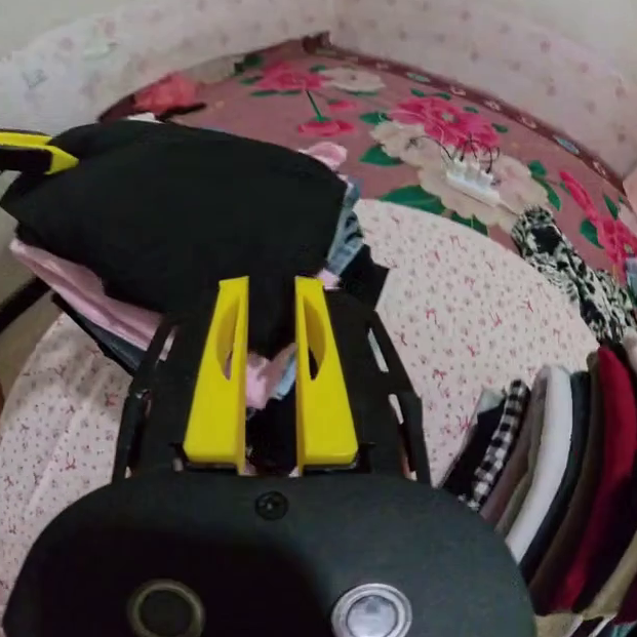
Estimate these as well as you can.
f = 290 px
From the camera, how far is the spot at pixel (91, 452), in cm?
Its depth is about 38.7 centimetres.

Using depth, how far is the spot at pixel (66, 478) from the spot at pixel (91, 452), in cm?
8.8 centimetres

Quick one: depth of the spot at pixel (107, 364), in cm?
Roughly 46.6 centimetres from the viewpoint.

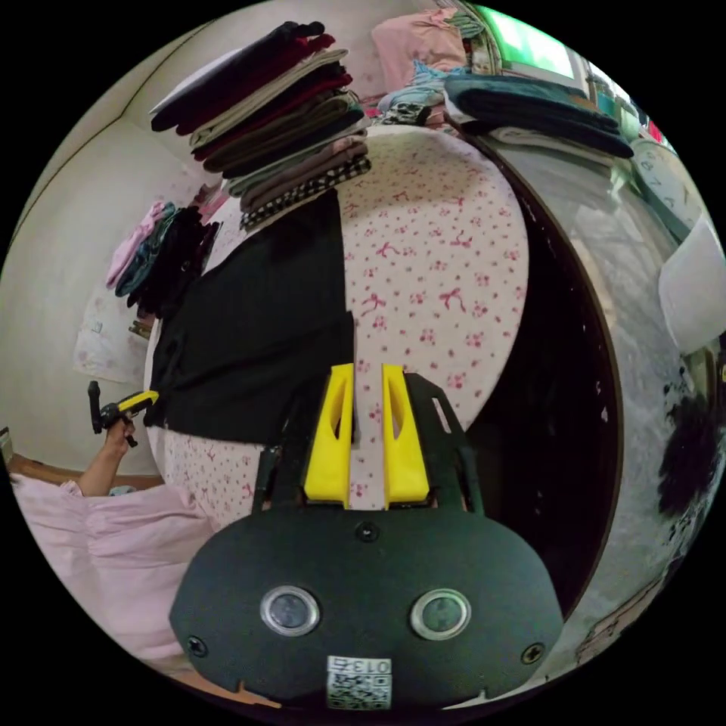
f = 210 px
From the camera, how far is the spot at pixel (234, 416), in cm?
Its depth is about 33.3 centimetres.

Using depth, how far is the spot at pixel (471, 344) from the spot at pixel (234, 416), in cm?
38.3 centimetres

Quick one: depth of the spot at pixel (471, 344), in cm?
Roughly 21.5 centimetres from the viewpoint.

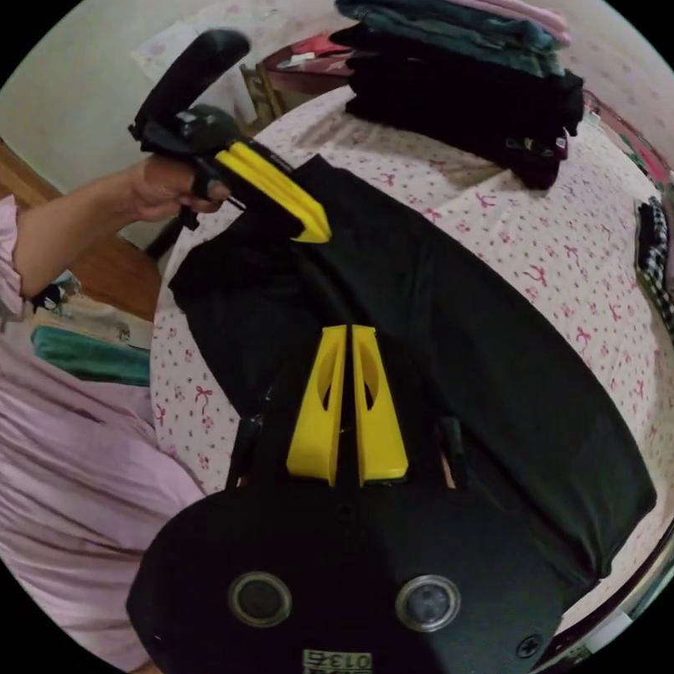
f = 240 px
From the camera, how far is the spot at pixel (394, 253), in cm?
Its depth is about 26.2 centimetres.

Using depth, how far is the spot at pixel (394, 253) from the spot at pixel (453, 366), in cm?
14.5 centimetres

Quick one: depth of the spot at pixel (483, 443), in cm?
Roughly 19.6 centimetres from the viewpoint.

